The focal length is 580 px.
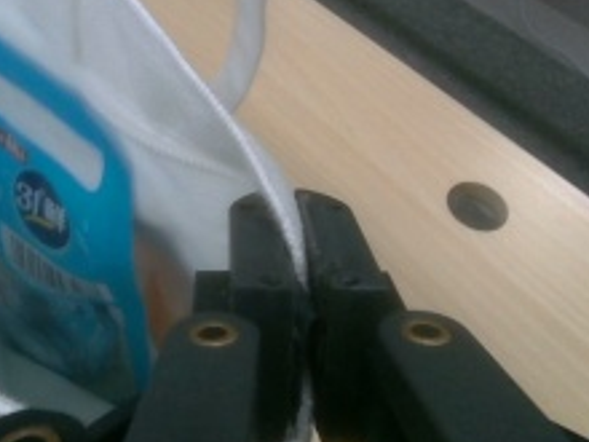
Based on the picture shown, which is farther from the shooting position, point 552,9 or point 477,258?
point 552,9

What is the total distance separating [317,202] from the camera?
104mm

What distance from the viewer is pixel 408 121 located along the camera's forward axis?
54.0 cm

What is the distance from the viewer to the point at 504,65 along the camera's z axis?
165.8 centimetres

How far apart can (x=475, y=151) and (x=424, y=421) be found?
1.629 feet

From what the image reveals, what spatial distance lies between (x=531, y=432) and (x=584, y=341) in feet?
1.397

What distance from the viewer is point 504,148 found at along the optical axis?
53.4 centimetres

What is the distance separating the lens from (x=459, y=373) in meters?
0.065

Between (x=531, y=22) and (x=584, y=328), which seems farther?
(x=531, y=22)

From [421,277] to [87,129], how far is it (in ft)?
1.135

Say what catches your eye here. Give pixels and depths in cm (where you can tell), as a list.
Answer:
- blue packet [25, 199]
- fabric [271, 199]: 10.0 cm

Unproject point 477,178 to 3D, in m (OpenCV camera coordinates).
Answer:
(0.153, -0.037, 0.511)

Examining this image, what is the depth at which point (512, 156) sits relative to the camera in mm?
530

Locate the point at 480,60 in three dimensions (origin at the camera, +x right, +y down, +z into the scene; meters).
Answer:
(0.509, -0.447, 1.658)

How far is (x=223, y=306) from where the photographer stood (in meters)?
0.080

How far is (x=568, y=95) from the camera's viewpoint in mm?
1612

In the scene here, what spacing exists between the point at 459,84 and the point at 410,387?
1.634 m
